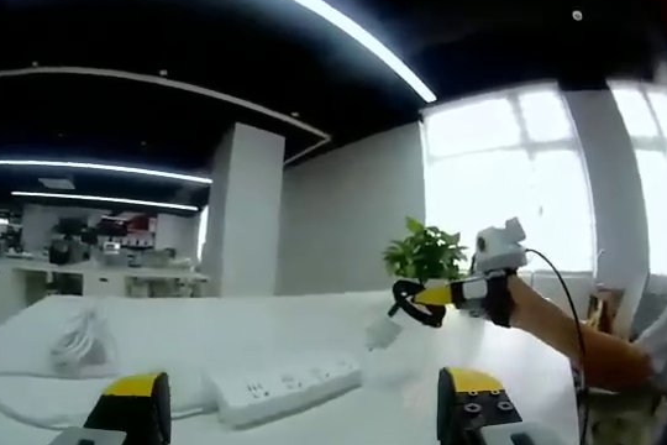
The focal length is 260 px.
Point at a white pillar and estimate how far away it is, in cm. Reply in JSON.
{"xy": [242, 220], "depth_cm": 290.4}
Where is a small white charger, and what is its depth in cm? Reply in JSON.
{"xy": [382, 333], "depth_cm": 34.5}
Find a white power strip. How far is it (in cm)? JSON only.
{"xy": [285, 387], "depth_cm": 27.4}
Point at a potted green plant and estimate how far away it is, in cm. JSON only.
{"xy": [427, 251], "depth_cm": 92.7}
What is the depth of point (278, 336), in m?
0.576
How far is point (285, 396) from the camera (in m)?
0.262
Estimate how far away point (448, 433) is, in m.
0.061
